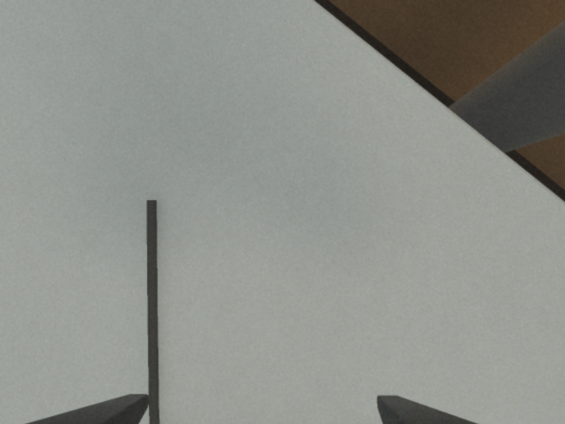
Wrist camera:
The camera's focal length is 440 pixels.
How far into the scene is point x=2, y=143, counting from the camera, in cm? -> 22.8
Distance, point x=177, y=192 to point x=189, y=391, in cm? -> 10.1
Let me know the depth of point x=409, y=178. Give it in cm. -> 22.0
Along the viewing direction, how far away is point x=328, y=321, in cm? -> 22.0
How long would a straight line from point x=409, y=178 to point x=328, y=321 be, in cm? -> 8.2
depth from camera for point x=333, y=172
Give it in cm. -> 22.2
